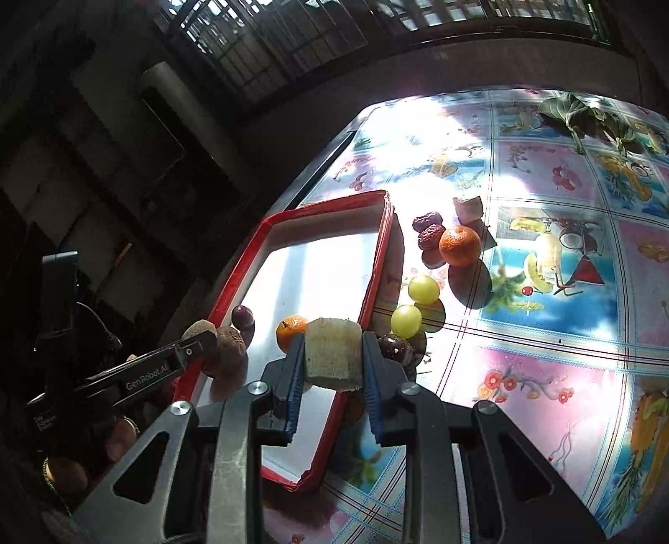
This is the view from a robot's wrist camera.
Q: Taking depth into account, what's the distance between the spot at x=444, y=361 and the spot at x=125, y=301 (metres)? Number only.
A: 2.078
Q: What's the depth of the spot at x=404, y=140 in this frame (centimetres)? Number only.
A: 40.0
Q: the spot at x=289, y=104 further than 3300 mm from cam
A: no
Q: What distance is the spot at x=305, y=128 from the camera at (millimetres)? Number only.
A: 1493
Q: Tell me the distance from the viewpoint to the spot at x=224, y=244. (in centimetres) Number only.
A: 154.8
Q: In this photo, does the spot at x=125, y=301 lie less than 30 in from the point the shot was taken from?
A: no
